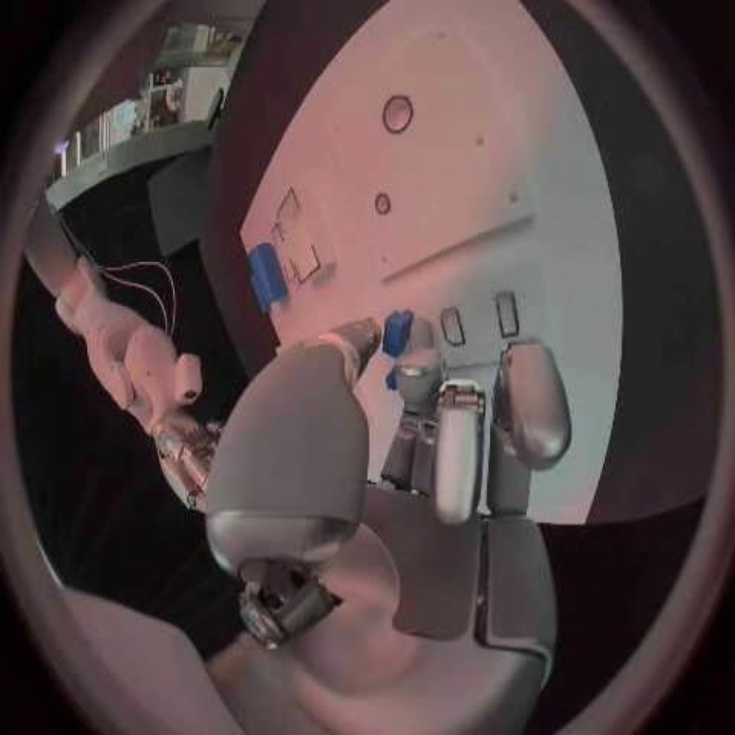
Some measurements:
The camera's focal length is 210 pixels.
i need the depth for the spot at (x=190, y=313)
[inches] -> Roughly 17.7 inches
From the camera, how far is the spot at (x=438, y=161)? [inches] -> Roughly 3.8 inches
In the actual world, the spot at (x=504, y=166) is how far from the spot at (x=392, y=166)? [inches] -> Roughly 2.8 inches
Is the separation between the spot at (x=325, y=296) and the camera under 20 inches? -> Yes
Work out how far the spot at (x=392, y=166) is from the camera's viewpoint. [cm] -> Roughly 11.2 centimeters
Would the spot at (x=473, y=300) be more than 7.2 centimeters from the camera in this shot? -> Yes
